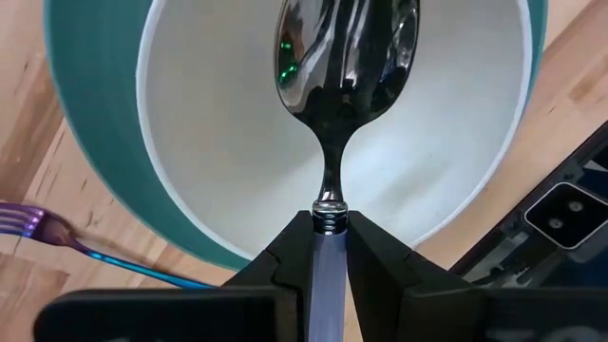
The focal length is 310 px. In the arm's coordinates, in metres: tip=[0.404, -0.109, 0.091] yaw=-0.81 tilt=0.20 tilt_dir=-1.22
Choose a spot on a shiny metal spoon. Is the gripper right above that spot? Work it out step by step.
Shiny metal spoon: at (347, 57)
Where the gripper would land: (334, 227)
Offset right in the picture ≈ 0.005 m
Offset up in the picture ≈ 0.056 m
Picture right, in the arm's axes = (cos(yaw), sin(yaw)) = (cos(-0.81), sin(-0.81)) = (0.689, -0.724)
Picture up, in the arm's axes = (-sin(yaw), cos(yaw)) = (0.724, 0.689)
Move = offset right * picture right + offset up * picture up = 0.005 * (0.689, -0.724) + 0.056 * (0.724, 0.689) = (0.044, 0.035) m
Target = tip + move = (0.404, -0.109) + (0.044, 0.035) = (0.448, -0.074) m
Distance to move = sqrt(0.044^2 + 0.035^2) = 0.056 m
Lined up (within 0.02 m)? 0.056 >= 0.02, so no
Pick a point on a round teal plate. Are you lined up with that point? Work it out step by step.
Round teal plate: at (85, 123)
Where the gripper would land: (334, 227)
Offset right in the picture ≈ -0.105 m
Offset up in the picture ≈ 0.025 m
Picture right, in the arm's axes = (cos(yaw), sin(yaw)) = (cos(-0.81), sin(-0.81)) = (0.689, -0.724)
Picture up, in the arm's axes = (-sin(yaw), cos(yaw)) = (0.724, 0.689)
Move = offset right * picture right + offset up * picture up = -0.105 * (0.689, -0.724) + 0.025 * (0.724, 0.689) = (-0.054, 0.093) m
Target = tip + move = (0.404, -0.109) + (-0.054, 0.093) = (0.350, -0.016) m
Distance to move = sqrt((-0.054)^2 + 0.093^2) = 0.108 m
Lined up (within 0.02 m)? 0.108 >= 0.02, so no
